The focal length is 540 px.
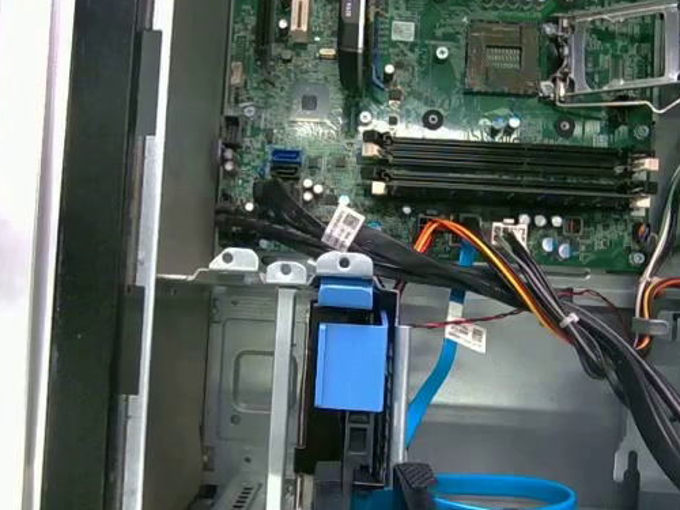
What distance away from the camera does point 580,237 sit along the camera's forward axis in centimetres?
30.4

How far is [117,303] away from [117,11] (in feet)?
0.275

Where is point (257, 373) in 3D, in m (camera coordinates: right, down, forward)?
(-0.049, 0.070, 0.318)

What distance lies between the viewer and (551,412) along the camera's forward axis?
31.5 centimetres

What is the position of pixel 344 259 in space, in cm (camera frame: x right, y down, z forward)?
(0.1, 0.1, 16.7)

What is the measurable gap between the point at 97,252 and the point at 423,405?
0.163 m

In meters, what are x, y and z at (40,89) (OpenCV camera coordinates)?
(-0.189, -0.104, 0.340)

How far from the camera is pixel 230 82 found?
1.034 feet

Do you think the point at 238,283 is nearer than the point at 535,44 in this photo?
Yes

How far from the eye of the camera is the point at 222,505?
0.268 metres

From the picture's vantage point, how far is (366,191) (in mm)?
308

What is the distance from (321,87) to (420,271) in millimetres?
134

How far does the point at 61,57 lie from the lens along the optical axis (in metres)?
0.342

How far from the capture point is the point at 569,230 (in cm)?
30.0

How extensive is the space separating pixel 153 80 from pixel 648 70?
278mm

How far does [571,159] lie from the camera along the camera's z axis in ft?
0.986

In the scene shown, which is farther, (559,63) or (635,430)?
(559,63)

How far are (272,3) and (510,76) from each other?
0.141m

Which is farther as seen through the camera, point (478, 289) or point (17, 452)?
point (17, 452)

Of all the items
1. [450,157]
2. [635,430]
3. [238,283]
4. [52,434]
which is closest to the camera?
[52,434]

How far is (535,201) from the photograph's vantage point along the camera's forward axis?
297 millimetres

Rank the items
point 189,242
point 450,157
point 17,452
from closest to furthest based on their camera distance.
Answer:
1. point 189,242
2. point 450,157
3. point 17,452
